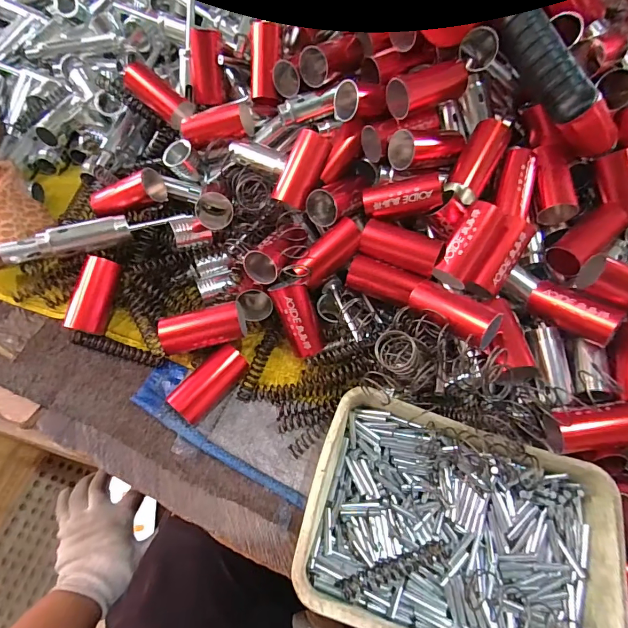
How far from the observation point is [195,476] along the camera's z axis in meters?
0.290

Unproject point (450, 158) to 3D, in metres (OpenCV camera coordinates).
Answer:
(0.114, -0.130, 0.329)

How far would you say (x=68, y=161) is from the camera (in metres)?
0.428

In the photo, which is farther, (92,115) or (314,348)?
(92,115)

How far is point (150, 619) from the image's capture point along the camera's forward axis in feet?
1.082

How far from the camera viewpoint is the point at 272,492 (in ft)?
0.946

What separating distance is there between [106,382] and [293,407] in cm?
15.3

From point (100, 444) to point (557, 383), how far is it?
352 millimetres

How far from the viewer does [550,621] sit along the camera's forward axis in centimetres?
26.0

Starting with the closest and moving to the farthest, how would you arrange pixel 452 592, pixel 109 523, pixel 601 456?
pixel 452 592 → pixel 601 456 → pixel 109 523

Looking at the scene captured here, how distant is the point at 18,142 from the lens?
1.381 feet

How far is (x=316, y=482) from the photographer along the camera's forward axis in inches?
10.17

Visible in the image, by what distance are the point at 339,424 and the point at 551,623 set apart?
0.187m

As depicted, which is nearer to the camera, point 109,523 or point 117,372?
point 117,372

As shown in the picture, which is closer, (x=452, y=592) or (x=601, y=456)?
(x=452, y=592)

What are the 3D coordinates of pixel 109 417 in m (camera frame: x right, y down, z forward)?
(-0.157, 0.080, 0.305)

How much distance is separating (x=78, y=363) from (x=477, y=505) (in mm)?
329

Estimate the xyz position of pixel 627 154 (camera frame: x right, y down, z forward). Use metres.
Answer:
(0.251, -0.128, 0.317)

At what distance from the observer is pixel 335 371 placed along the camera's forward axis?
12.54 inches

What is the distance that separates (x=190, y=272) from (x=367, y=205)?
0.546ft

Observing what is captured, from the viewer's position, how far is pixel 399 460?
0.290m

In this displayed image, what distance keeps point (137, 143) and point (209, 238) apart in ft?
0.480

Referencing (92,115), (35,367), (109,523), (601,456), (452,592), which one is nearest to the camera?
(452,592)
